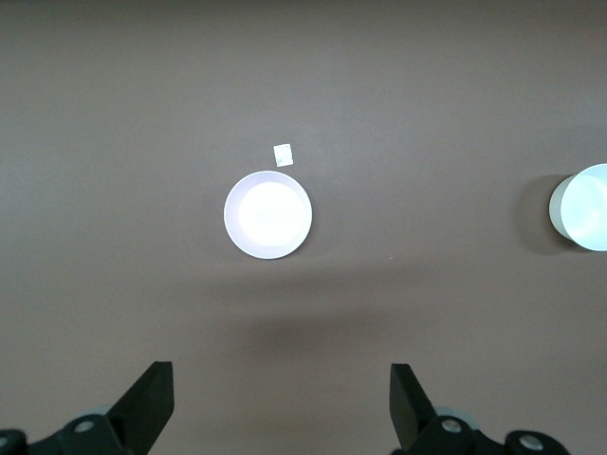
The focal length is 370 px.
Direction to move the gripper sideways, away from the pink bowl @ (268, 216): right.
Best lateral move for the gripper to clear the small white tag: right.
